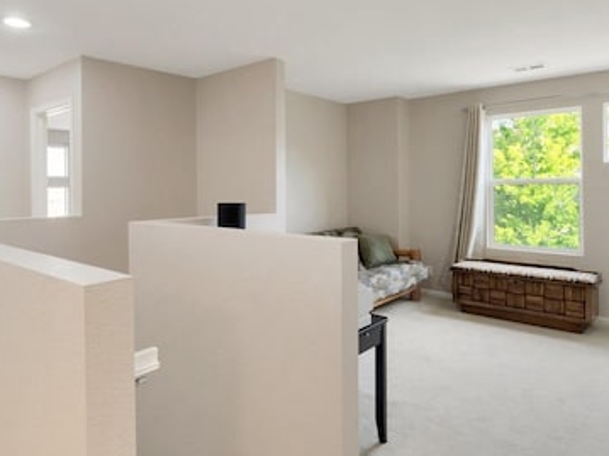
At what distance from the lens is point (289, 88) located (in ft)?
17.1

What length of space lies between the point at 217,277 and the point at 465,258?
400 centimetres

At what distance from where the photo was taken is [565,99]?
16.6 ft

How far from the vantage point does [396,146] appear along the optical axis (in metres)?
6.00

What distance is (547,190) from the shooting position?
17.7ft

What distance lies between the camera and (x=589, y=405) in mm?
3319

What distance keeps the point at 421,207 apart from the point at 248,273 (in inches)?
169

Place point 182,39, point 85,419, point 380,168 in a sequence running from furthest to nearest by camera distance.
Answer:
point 380,168, point 182,39, point 85,419

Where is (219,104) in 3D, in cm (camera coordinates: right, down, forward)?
(-85, -122, 426)

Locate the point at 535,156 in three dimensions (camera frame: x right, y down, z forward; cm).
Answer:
(258, -84, 544)

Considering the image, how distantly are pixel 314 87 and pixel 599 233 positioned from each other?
3.32 meters

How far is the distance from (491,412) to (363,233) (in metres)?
3.38

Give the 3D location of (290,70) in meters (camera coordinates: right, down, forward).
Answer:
(-0.15, -1.57, 4.33)

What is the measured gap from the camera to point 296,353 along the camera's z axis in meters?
2.19

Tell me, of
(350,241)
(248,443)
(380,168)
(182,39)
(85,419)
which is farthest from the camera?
(380,168)

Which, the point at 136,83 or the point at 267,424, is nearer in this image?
the point at 267,424

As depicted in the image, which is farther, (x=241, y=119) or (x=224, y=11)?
(x=241, y=119)

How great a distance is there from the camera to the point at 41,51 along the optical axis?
3.32 meters

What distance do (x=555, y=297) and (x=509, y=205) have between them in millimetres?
1263

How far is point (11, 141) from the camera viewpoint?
160 inches

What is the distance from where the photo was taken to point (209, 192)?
4.45 metres

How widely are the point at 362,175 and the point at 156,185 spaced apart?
3.13 metres

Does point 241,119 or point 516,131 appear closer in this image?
point 241,119
